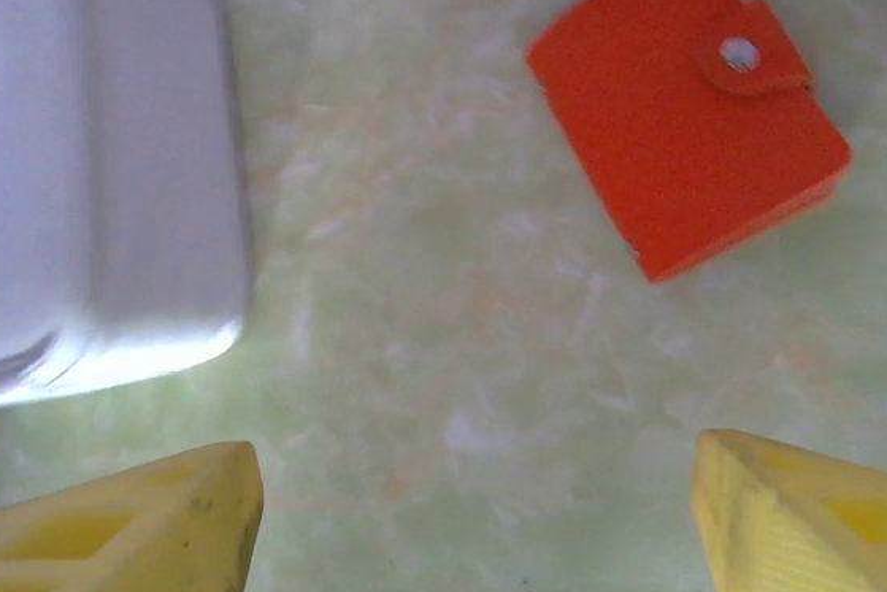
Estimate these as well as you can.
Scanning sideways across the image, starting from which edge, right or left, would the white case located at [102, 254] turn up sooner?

Left.

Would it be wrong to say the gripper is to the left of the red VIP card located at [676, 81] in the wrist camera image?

No.

